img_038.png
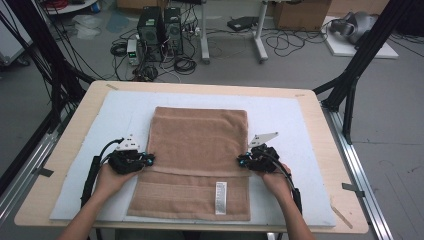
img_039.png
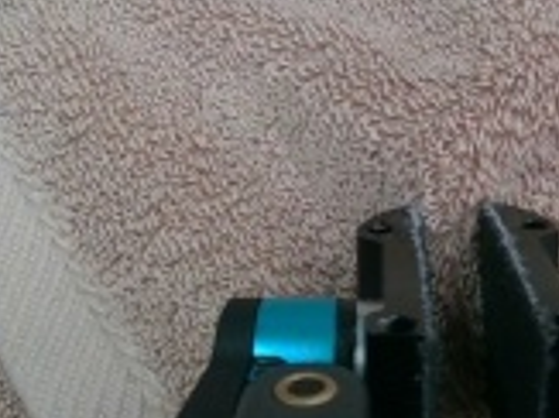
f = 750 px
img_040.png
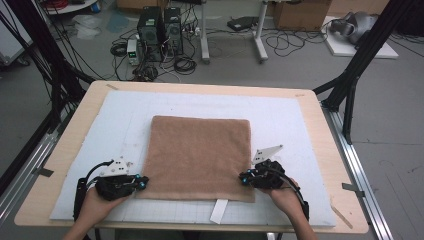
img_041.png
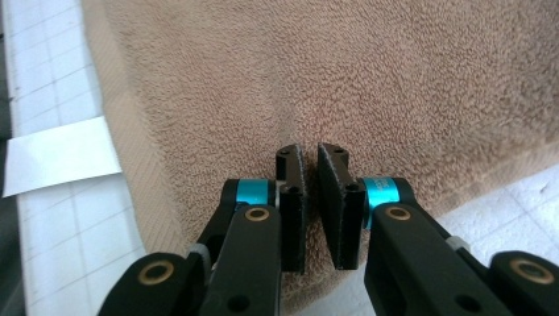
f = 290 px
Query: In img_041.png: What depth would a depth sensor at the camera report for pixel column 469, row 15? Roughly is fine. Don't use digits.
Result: Thirteen centimetres
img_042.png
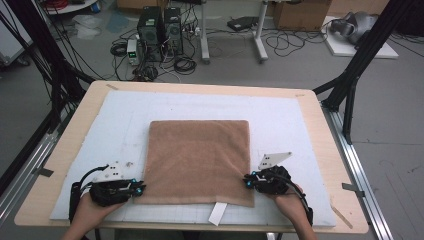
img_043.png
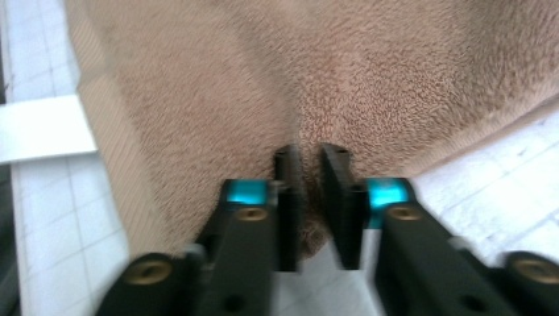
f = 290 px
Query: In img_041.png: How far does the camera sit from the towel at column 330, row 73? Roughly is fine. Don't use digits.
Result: Fourteen centimetres
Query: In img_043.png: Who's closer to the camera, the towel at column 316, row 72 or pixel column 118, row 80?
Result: The towel at column 316, row 72
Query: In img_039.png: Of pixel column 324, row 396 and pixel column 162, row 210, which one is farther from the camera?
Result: Pixel column 162, row 210
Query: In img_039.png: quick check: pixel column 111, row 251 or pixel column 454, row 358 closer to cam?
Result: Pixel column 454, row 358
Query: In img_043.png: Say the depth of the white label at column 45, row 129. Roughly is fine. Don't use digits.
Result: Fifteen centimetres
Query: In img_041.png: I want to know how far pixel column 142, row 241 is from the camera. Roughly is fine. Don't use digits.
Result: Ten centimetres
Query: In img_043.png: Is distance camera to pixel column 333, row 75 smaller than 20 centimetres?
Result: Yes
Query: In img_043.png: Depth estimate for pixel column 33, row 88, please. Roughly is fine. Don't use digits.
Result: Sixteen centimetres
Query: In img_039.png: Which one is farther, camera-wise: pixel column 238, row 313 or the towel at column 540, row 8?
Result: The towel at column 540, row 8
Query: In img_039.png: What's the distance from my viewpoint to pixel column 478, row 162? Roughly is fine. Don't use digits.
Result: Eleven centimetres
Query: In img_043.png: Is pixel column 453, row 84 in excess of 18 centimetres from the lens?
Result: No
